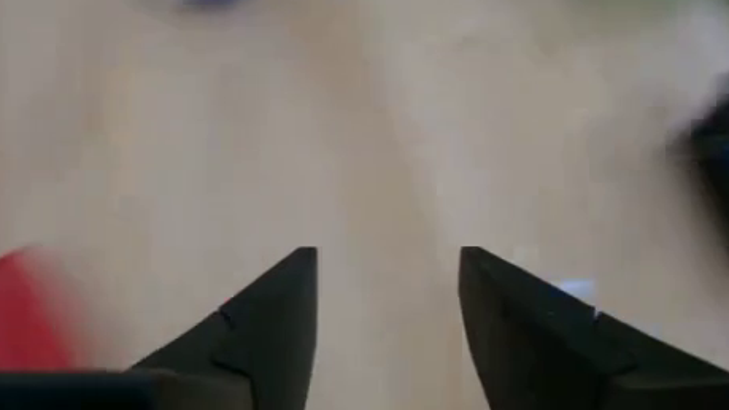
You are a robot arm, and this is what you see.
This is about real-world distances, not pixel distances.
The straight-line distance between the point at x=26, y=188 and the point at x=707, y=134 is 343 millimetres.
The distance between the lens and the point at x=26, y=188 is 198 millimetres.
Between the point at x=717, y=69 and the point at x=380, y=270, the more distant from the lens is the point at x=717, y=69.
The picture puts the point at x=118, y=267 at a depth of 199 millimetres.
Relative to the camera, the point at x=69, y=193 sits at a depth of 203 millimetres.
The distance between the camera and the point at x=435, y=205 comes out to 252 millimetres.
